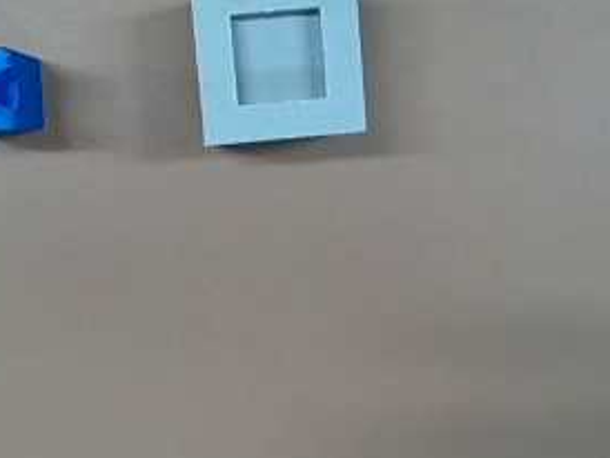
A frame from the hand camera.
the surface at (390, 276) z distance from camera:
57.2cm
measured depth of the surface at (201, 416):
57.0cm
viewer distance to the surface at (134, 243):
55.4cm
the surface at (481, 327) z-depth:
58.1cm
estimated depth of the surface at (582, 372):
59.0cm
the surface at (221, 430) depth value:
57.2cm
